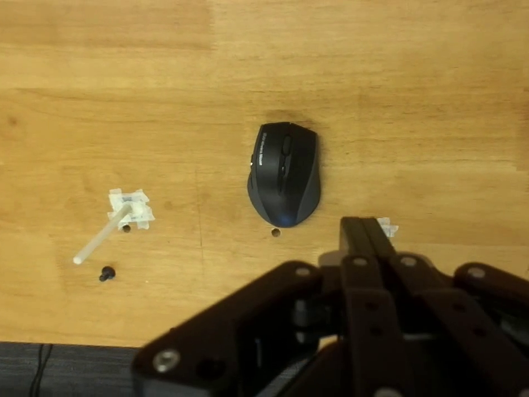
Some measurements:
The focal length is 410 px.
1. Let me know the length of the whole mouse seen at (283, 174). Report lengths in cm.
Roughly 10.2 centimetres at its longest.
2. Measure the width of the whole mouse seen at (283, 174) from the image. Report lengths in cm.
6.7 centimetres
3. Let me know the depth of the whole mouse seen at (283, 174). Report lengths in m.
Its depth is about 0.370 metres.
